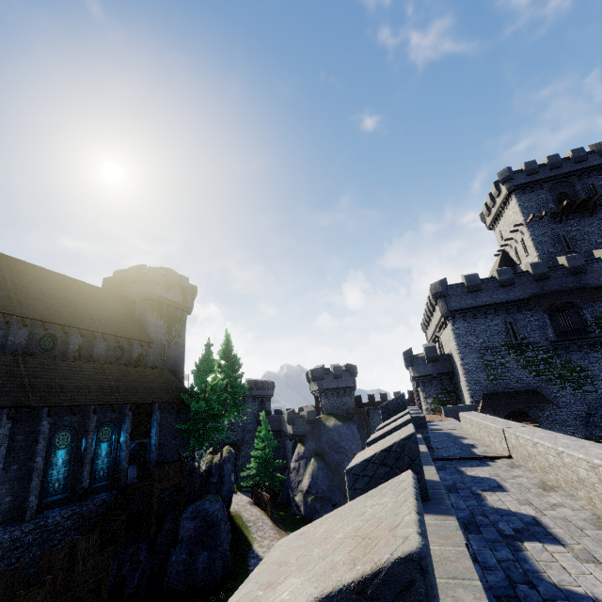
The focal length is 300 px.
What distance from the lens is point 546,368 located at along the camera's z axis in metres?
28.0

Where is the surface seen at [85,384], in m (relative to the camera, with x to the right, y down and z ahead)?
(-15.37, 5.93, 21.44)

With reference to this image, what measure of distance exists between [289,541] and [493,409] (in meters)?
32.9

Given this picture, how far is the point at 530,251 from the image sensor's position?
37.4m

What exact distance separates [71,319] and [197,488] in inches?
684

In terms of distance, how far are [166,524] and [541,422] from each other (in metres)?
32.6

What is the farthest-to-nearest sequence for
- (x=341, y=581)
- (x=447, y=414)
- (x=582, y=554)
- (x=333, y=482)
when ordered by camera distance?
(x=333, y=482), (x=447, y=414), (x=582, y=554), (x=341, y=581)

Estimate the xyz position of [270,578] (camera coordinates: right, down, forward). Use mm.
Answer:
(-181, 1644, 1786)

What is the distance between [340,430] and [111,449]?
27127 millimetres

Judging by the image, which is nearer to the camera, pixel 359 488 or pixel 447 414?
pixel 359 488

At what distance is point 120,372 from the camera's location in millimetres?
25219

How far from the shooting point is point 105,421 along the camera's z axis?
71.8 feet

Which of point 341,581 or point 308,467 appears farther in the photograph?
point 308,467

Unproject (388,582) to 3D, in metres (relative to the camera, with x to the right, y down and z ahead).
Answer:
(0.35, 1.12, 1.20)

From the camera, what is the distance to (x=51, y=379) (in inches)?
771

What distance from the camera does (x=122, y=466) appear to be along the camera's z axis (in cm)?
2217

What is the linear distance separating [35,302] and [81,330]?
357 cm

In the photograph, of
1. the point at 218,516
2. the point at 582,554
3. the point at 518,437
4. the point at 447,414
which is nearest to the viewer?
the point at 582,554

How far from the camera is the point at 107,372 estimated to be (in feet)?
78.7

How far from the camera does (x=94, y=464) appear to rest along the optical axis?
816 inches

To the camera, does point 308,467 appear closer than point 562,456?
No

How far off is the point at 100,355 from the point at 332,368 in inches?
1187

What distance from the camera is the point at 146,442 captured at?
81.1ft
